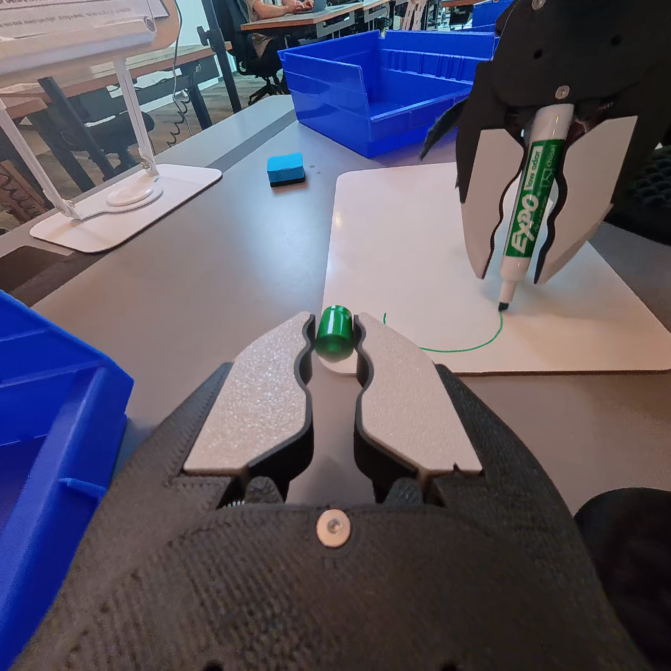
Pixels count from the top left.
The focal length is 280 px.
Please tell me the depth of pixel <172, 56> as seen from the camera. A rough figure will do. -> 59 in
In terms of distance to the camera, which is greater: pixel <581, 413> or pixel <76, 493>? -> pixel <581, 413>
Is it pixel <608, 33> or pixel <164, 279> that's farther from the camera? -> pixel <164, 279>
